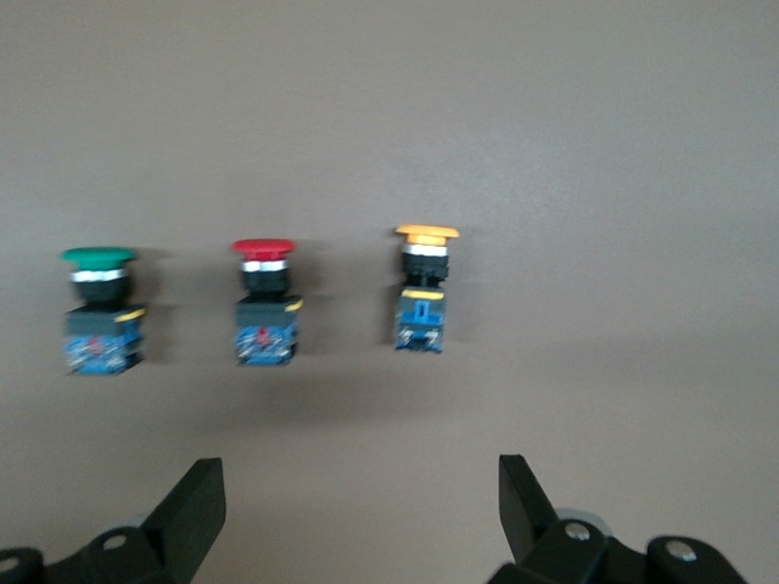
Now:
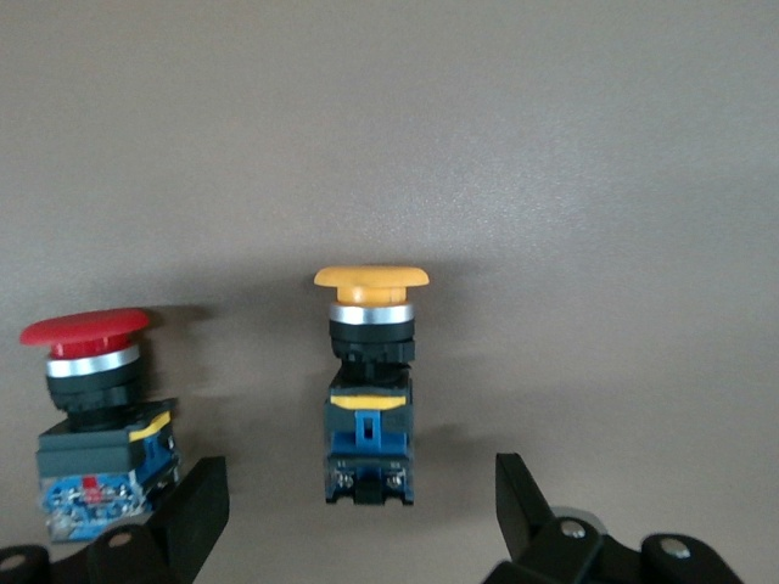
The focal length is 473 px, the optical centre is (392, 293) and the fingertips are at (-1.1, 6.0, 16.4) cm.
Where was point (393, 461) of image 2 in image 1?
[433, 329]
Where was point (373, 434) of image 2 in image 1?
[424, 314]
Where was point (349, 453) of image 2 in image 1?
[410, 323]
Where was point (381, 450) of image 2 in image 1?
[427, 323]
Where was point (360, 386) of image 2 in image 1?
[420, 287]
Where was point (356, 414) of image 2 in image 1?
[416, 301]
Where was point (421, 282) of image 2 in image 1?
[454, 236]
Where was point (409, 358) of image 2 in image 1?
[445, 275]
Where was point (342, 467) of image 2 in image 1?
[405, 331]
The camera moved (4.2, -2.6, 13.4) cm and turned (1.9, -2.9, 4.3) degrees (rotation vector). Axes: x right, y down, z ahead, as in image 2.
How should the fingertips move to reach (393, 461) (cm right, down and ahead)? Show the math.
Same point in image 1: (433, 329)
Lens distortion: small
Without the rotation = (433, 329) rotated by (-1.9, 2.9, -4.3) degrees = (461, 341)
Parallax in y = 341 − 461 = -120 px
Pixels from centre = 341 − 293 = 48 px
Depth = (focal length × move down − pixels from centre × move ahead) ÷ parallax = (473 × (-2.6) − 48 × 13.4) ÷ (-120) = (-1229.8 − 643.2) ÷ (-120) = -1873 ÷ (-120) = 15.6 cm
Right of the camera = (x − centre x) × depth ÷ focal length = (393 − 392) × 15.6 ÷ 473 = 0.0 cm
Down from the camera = (y − centre y) × depth ÷ focal length = (461 − 293) × 15.6 ÷ 473 = 5.5 cm
From the fingertips = (right, down, depth) − fingertips = (0.0, 5.5, 15.6) − (-1.1, 6.0, 16.4) = (1.1, -0.5, -0.8) cm
Is that point where the fingertips would close? yes
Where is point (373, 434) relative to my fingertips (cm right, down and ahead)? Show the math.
Same point in image 1: (424, 314)
Lens distortion: small
Without the rotation = (424, 314) rotated by (-1.9, 2.9, -4.3) degrees = (450, 326)
Parallax in y = 326 − 434 = -108 px
Pixels from centre = 326 − 293 = 33 px
Depth = (focal length × move down − pixels from centre × move ahead) ÷ parallax = (473 × (-2.6) − 33 × 13.4) ÷ (-108) = (-1229.8 − 442.2) ÷ (-108) = -1672 ÷ (-108) = 15.5 cm
Right of the camera = (x − centre x) × depth ÷ focal length = (373 − 392) × 15.5 ÷ 473 = -0.6 cm
Down from the camera = (y − centre y) × depth ÷ focal length = (434 − 293) × 15.5 ÷ 473 = 4.6 cm
From the fingertips = (right, down, depth) − fingertips = (-0.6, 4.6, 15.5) − (-1.1, 6.0, 16.4) = (0.5, -1.4, -0.9) cm
Is that point where the fingertips would close? maybe
